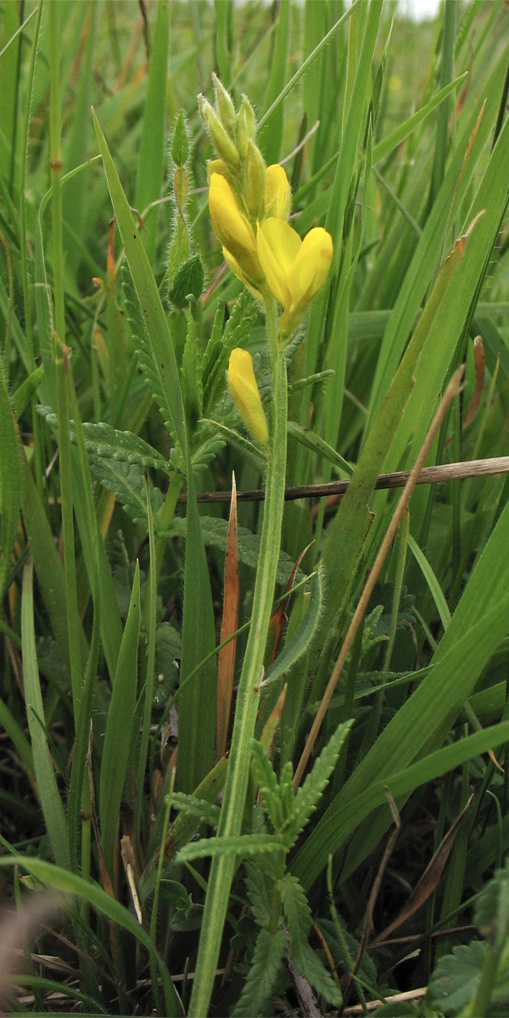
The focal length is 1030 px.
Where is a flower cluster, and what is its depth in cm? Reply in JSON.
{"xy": [260, 215], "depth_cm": 14.0}
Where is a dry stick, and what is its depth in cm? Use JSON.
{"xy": [376, 569], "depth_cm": 14.3}
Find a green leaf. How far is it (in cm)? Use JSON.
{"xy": [118, 729], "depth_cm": 16.5}
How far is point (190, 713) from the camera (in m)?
0.170
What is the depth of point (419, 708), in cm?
15.6
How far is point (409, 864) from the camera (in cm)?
20.1
